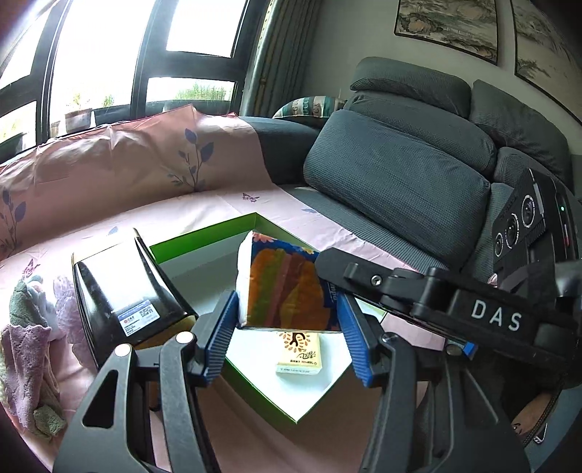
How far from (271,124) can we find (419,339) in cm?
81.7

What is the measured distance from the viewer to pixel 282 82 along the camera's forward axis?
1077 millimetres

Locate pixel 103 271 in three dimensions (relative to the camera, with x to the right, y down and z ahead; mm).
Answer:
(-166, 29, 143)

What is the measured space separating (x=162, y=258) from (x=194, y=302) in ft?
0.256

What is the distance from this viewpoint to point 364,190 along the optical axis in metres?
0.676

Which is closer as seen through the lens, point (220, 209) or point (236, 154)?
point (220, 209)

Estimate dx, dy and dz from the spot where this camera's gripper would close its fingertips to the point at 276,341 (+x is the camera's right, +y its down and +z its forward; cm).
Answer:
(-1.8, 8.2, 10.5)

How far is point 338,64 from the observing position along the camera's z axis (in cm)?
101.1

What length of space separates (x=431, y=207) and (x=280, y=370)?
59.9 centimetres

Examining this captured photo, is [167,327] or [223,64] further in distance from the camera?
[223,64]

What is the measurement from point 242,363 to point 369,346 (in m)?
0.203

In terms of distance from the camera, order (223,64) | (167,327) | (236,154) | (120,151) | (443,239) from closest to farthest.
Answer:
(167,327) < (120,151) < (443,239) < (236,154) < (223,64)

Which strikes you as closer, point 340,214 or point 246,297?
point 246,297

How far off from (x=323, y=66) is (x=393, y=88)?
0.618m

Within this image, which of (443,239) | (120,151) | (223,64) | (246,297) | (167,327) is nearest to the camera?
(246,297)

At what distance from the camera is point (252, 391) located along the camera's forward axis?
0.149m

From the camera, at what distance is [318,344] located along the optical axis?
0.238 m

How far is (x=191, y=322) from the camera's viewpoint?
5.55 inches

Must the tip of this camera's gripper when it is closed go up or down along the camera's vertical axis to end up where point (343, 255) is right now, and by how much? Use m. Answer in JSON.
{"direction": "up", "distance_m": 0.026}

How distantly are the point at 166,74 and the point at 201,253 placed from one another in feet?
3.805

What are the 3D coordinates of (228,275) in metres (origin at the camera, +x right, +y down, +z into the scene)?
(-0.100, 0.059, 0.340)

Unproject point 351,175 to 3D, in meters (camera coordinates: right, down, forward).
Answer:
(0.198, -0.208, 0.702)

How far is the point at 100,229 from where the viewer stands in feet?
1.163

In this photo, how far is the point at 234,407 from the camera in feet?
0.582

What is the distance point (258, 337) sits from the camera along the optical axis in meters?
0.261

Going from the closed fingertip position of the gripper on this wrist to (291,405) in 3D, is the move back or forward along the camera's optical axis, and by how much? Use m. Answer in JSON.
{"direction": "forward", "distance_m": 0.060}

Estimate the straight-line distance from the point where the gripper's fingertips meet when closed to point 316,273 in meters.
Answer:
0.022
